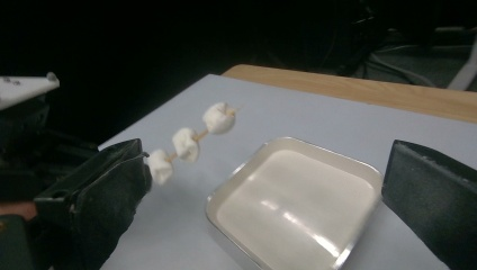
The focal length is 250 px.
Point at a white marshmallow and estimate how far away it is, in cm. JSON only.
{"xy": [161, 169], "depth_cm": 20.2}
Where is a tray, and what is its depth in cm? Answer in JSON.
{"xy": [290, 208], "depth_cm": 26.2}
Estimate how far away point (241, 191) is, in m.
0.300
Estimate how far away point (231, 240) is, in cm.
23.9
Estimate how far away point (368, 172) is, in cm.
25.4
